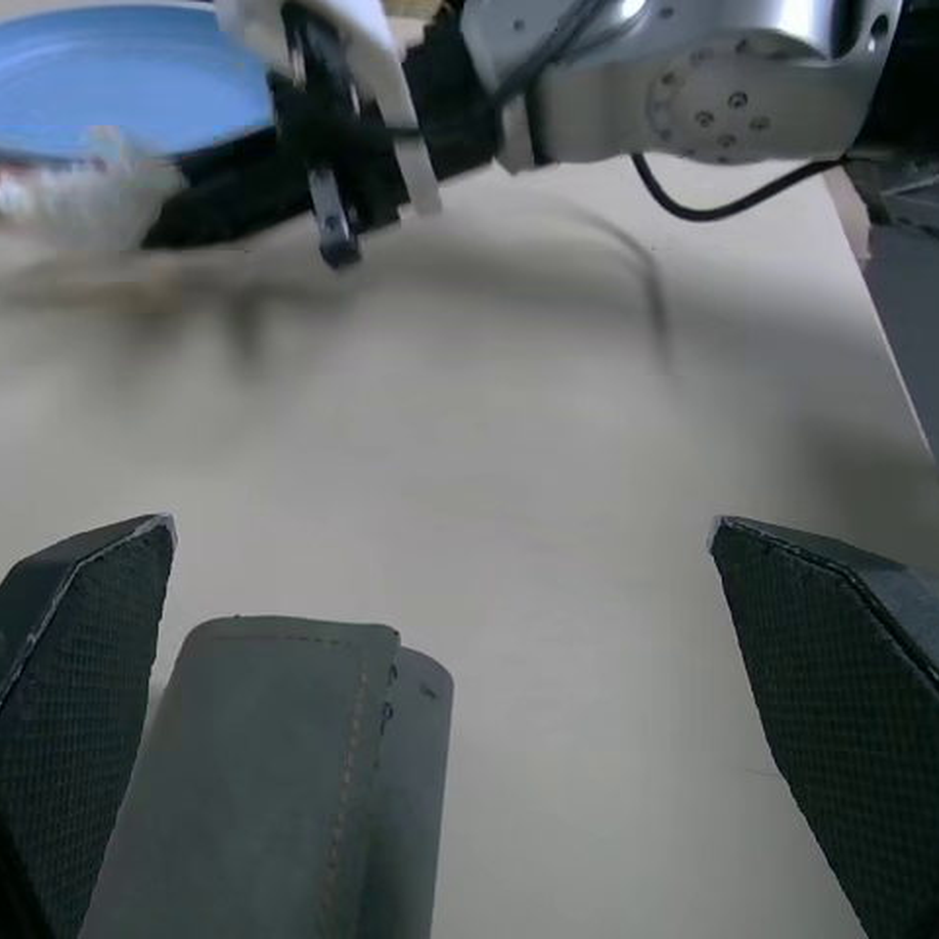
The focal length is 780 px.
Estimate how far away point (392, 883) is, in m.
0.14
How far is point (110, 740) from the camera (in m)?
0.08
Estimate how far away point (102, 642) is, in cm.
7.9
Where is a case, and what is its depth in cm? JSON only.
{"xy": [282, 783], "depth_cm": 15.0}
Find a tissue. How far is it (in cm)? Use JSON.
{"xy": [81, 190], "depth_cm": 28.1}
